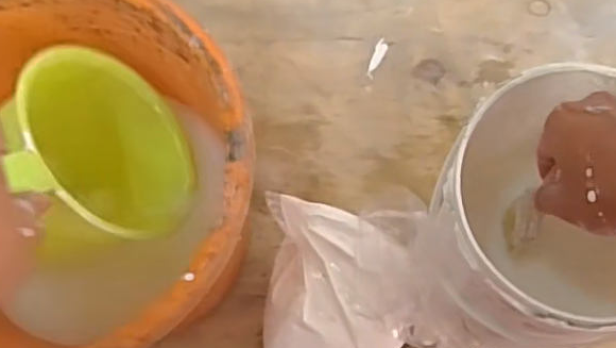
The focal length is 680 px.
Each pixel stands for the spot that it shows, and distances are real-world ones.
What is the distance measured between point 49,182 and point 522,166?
33.6cm

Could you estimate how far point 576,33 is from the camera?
656mm

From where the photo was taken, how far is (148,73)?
564 mm

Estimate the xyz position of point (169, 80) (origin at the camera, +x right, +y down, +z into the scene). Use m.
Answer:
(-0.100, -0.069, 0.561)

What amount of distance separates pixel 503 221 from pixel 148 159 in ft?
0.949

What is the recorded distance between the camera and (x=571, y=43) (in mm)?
653

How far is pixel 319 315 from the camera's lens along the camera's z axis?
0.567 meters

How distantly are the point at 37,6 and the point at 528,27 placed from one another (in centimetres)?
42.0

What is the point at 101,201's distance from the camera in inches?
23.67

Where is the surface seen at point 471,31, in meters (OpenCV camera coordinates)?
(0.162, -0.139, 0.669)

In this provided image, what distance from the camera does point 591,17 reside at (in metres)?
0.659

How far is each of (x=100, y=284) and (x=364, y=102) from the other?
0.283m

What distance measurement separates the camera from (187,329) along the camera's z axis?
627 mm

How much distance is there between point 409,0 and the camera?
0.691 metres

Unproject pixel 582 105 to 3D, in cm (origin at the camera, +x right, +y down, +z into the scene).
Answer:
(16.5, -4.2, 39.4)

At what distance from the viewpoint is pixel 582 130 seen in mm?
382

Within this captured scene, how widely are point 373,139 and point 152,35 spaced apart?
219mm
